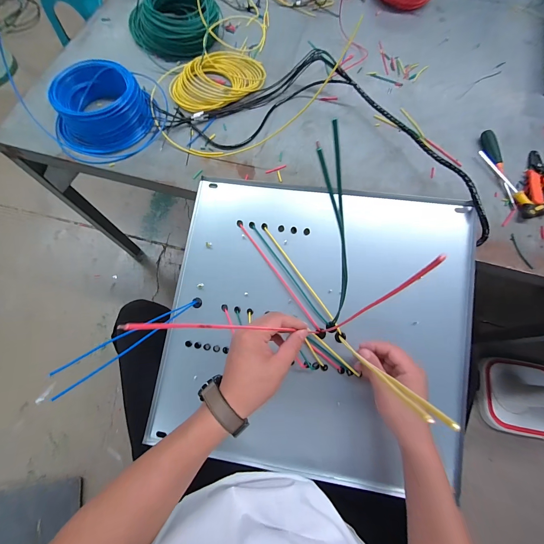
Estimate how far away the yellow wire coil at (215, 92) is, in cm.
66.5
